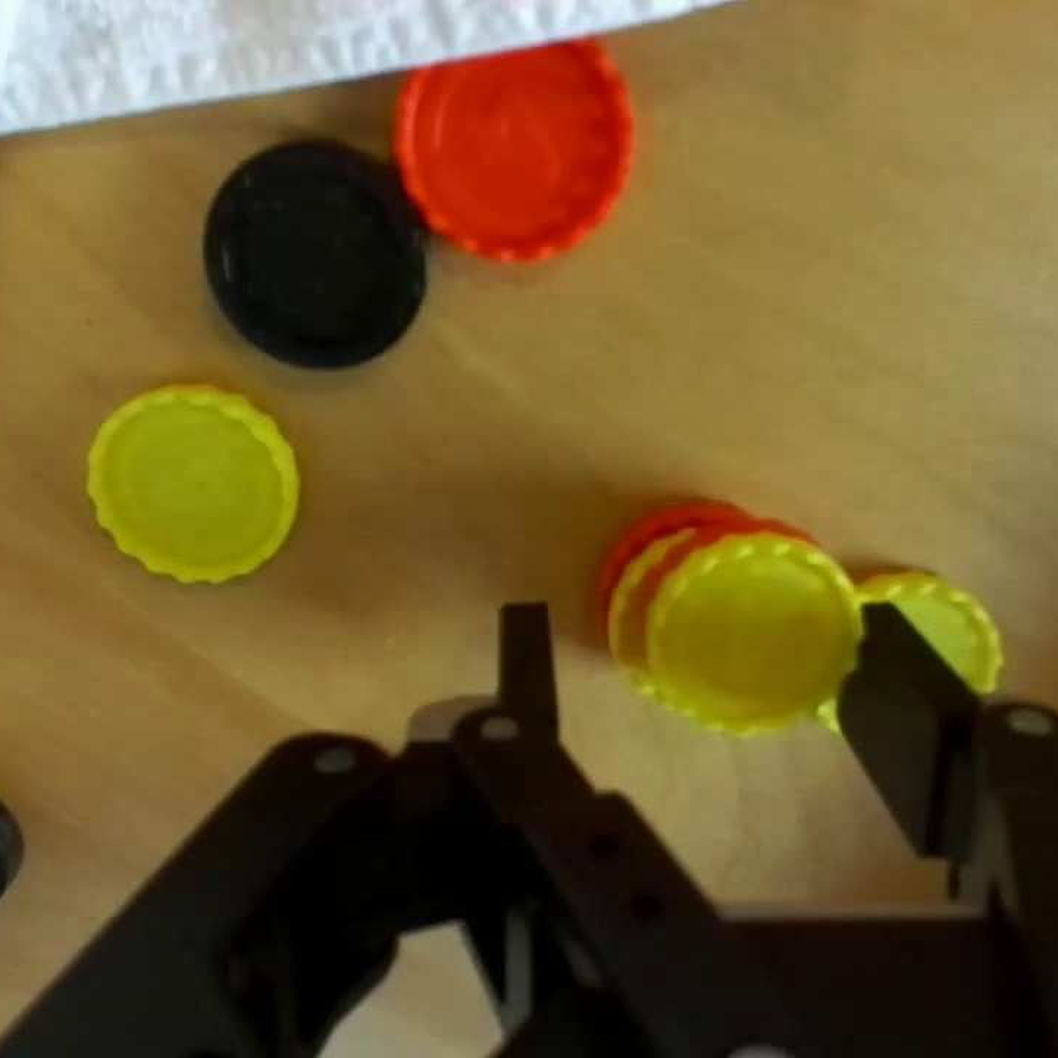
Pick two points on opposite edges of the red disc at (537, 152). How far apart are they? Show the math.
Actual span ≈ 3.1 cm
Opposite edges: (402, 177), (631, 136)
Span in the image = √((631 − 402)² + (177 − 136)²) = 233 px
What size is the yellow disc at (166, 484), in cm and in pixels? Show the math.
Actual span ≈ 3.2 cm
Opposite edges: (88, 484), (299, 484)
Span in the image = 299 − 88 = 211 px
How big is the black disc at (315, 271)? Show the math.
Actual span ≈ 3.1 cm
Opposite edges: (315, 141), (315, 368)
Span in the image = 368 − 141 = 227 px
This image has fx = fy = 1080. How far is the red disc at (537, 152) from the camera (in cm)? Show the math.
Depth = focal length × actual span / span in the image = 1080 × 3.1 / 233 = 14.4 cm
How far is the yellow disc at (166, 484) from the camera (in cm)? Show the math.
Depth = focal length × actual span / span in the image = 1080 × 3.2 / 211 = 16.4 cm
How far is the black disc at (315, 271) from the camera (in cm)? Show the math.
Depth = focal length × actual span / span in the image = 1080 × 3.1 / 227 = 14.7 cm
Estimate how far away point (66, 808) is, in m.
0.201
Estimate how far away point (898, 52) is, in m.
0.142
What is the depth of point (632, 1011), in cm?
7.5
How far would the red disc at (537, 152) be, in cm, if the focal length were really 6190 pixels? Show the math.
Depth = focal length × actual span / span in the image = 6190 × 3.1 / 233 = 82.4 cm
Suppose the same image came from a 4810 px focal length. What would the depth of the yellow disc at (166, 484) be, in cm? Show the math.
Depth = focal length × actual span / span in the image = 4810 × 3.2 / 211 = 72.9 cm
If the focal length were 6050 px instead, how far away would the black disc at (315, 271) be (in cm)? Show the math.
Depth = focal length × actual span / span in the image = 6050 × 3.1 / 227 = 82.6 cm
